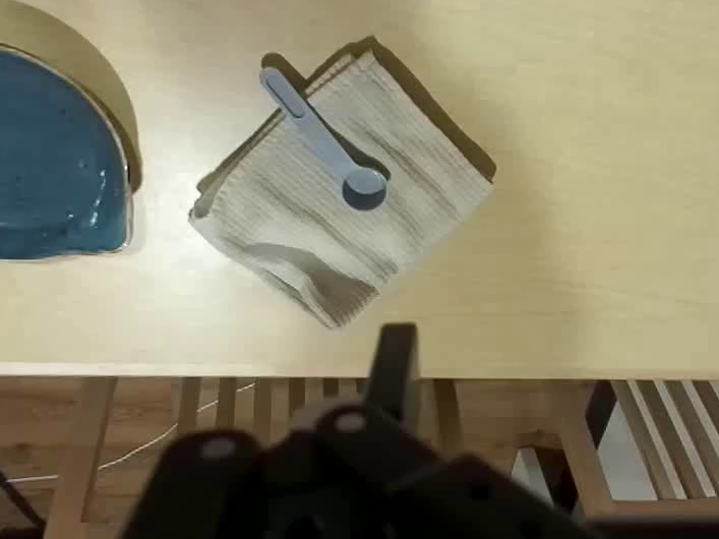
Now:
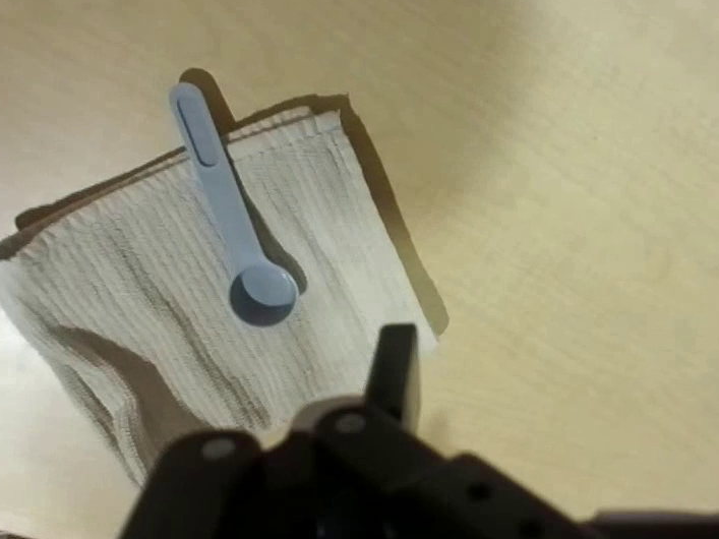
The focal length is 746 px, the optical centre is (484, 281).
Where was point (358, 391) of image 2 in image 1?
[448, 231]
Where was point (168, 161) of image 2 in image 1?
[273, 121]
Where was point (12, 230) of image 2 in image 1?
[197, 194]
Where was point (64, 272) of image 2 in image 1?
[238, 211]
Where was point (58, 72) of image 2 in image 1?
[187, 87]
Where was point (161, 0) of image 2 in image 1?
[231, 17]
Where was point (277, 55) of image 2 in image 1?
[316, 25]
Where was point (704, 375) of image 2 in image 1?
[704, 147]
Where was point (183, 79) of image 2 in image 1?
[264, 65]
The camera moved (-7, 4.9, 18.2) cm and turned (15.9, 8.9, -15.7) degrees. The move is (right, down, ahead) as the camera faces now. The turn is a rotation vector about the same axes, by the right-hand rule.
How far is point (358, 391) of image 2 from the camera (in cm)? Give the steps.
Match in image 1: (448, 231)
Lens distortion: small
Corrected for the turn = (448, 231) rotated by (-15.9, -8.9, 15.7) degrees = (316, 415)
Disparity in x = 316 - 358 = -42 px
Pixels from centre = 316 - 484 = -168 px
Depth = (focal length × move right - pixels from centre × move ahead) / disparity = (746 × (-7) - (-168) × 18.2) / (-42) = (-5222 - (-3057.6)) / (-42) = -2164.4 / (-42) = 51.5 cm
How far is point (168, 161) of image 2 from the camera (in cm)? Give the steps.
Match in image 1: (273, 121)
Lens distortion: small
Corrected for the turn = (273, 121) rotated by (-15.9, -8.9, 15.7) degrees = (176, 257)
Disparity in y = 257 - 161 = 96 px
Pixels from centre = 257 - 281 = -24 px
Depth = (focal length × move down - pixels from centre × move ahead) / disparity = (746 × 4.9 - (-24) × 18.2) / 96 = (3655.4 - (-436.8)) / 96 = 4092.2 / 96 = 42.6 cm
